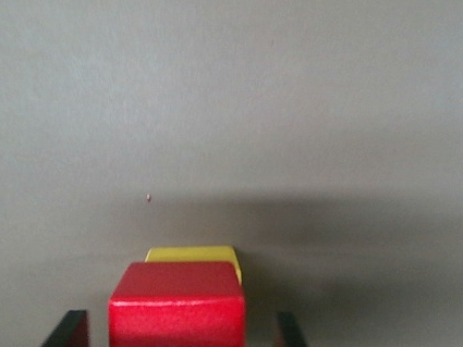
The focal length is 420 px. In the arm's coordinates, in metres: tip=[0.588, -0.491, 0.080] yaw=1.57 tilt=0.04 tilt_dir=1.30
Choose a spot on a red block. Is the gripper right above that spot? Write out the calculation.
Red block: pixel (175, 312)
Going straight down, the gripper lands at: (180, 329)
Error right in the image ≈ 0.000 m
Error up in the image ≈ 0.014 m
Image right, in the arm's axes = (cos(yaw), sin(yaw)) = (cos(1.57), sin(1.57)) = (0.001, 1.000)
Image up, in the arm's axes = (-sin(yaw), cos(yaw)) = (-1.000, 0.001)
Move = error right × image right + error up × image up = 0.000 × (0.001, 1.000) + 0.014 × (-1.000, 0.001) = (-0.014, 0.000) m
New position = tip + move = (0.588, -0.491) + (-0.014, 0.000) = (0.574, -0.491) m
Distance to move = √((-0.014)² + 0.000²) = 0.014 m
Lined up (within 0.02 m)? 0.014 < 0.02, so yes
